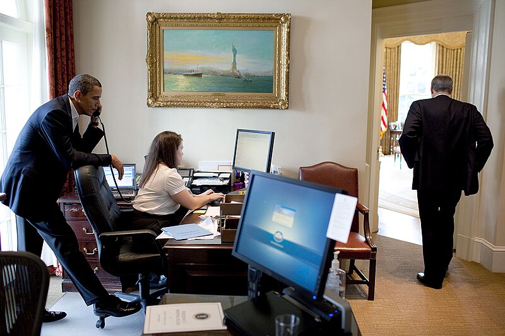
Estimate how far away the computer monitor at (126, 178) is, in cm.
402.7
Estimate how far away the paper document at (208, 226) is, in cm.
284.0
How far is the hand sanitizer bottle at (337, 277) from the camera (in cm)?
182.0
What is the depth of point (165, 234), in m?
2.62
